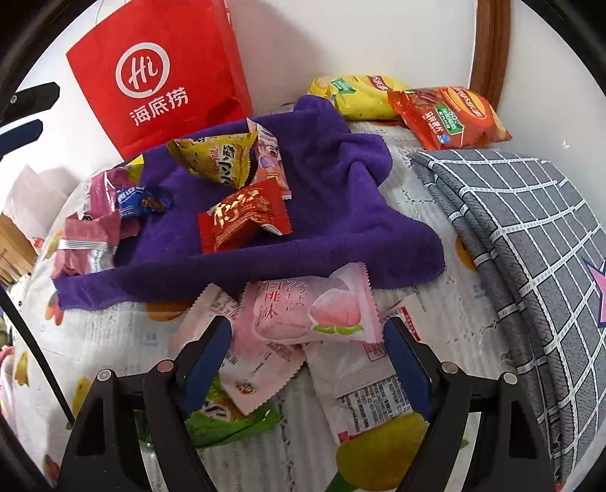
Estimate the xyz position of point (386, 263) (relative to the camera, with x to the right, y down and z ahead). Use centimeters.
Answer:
(4.7, 0.4, 13.3)

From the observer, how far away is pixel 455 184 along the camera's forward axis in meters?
0.149

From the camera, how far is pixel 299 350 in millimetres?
123

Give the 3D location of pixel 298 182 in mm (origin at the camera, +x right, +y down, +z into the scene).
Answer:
(-8, -66, 198)

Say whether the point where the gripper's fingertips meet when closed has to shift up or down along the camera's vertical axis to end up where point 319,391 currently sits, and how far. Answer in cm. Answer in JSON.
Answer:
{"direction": "down", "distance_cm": 3.7}

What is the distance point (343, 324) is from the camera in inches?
4.47

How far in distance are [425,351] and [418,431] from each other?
0.062 metres

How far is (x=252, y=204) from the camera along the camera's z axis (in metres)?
0.161

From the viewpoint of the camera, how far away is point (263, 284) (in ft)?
0.443

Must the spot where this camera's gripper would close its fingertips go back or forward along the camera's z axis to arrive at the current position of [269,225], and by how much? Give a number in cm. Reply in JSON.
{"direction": "forward", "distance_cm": 3.1}

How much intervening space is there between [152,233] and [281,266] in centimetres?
15.6

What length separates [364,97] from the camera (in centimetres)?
25.4

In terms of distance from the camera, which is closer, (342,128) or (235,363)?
(235,363)

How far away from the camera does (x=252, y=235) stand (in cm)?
16.4

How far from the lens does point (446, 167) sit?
0.162m

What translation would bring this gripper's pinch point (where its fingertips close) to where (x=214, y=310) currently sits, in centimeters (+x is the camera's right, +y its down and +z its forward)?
(-5.8, -0.5, 0.1)

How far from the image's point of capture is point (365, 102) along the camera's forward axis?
257 mm

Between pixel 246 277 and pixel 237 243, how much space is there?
37 millimetres

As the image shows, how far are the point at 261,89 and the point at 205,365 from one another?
42.7 centimetres

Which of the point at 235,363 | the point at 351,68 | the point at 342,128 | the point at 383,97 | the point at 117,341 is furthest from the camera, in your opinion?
the point at 351,68

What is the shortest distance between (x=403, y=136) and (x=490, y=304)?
0.767 feet

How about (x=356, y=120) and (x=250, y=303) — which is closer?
(x=250, y=303)

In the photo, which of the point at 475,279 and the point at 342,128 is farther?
the point at 342,128

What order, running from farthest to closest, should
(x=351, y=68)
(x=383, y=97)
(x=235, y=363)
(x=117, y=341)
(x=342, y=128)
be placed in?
(x=351, y=68), (x=383, y=97), (x=342, y=128), (x=117, y=341), (x=235, y=363)

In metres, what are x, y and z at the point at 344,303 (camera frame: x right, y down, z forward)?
(0.019, 0.024, 0.119)

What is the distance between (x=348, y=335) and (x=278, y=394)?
0.053 m

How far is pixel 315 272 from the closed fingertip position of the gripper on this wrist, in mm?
29
